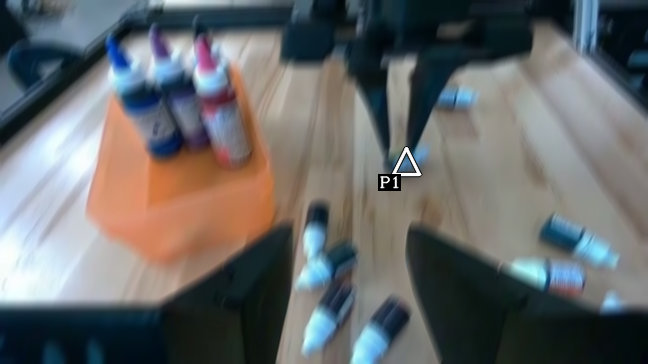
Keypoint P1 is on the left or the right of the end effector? right
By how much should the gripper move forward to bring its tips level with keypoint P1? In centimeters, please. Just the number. 20.4
